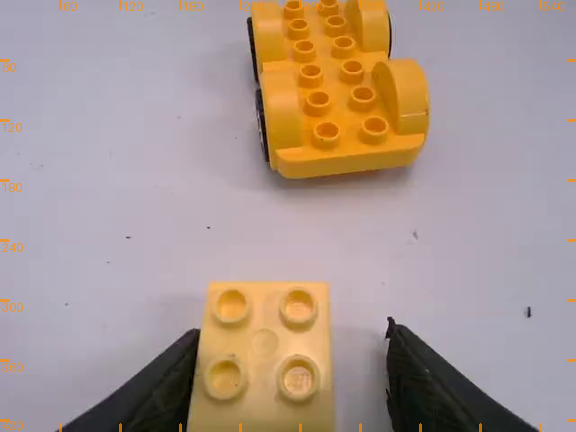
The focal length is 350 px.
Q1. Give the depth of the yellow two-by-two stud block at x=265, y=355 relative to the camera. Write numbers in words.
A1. eight centimetres

